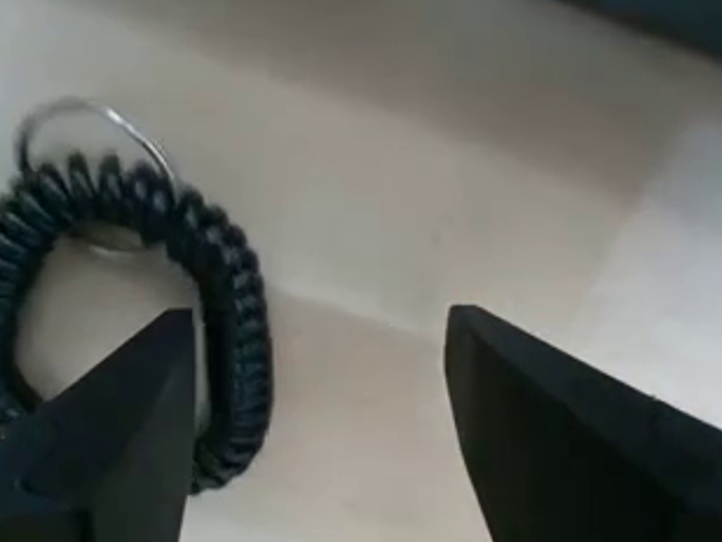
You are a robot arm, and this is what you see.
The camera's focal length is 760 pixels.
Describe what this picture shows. Two dark gripper fingers reach in over a pale surface where a black spiral keychain with a metal ring lies, with part of a dark object at the top right corner.
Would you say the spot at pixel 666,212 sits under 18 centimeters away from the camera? yep
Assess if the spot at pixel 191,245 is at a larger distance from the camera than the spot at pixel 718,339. nope
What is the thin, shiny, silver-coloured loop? A metal key ring
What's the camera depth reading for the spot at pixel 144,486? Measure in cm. approximately 7.3 centimeters
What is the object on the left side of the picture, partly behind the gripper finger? It is a dark coiled wristband keychain.
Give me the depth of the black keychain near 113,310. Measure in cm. approximately 11.8 centimeters
